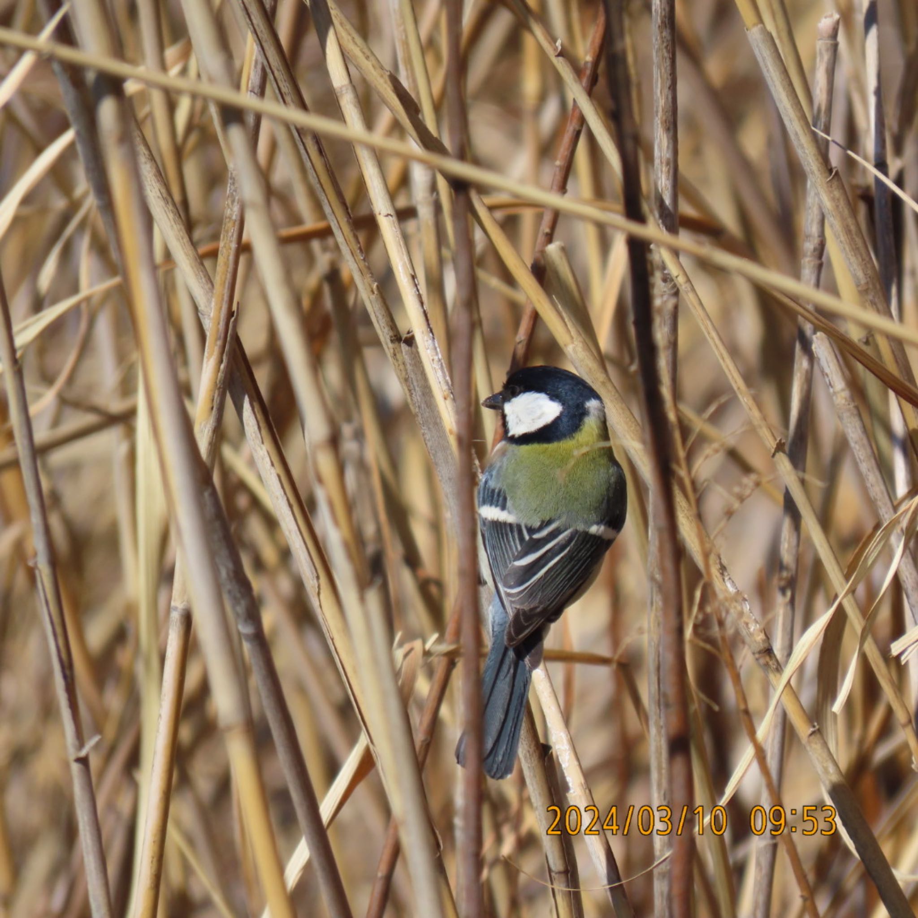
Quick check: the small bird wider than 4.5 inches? nope
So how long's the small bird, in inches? roughly 5.9 inches
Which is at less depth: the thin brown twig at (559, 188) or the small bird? the thin brown twig
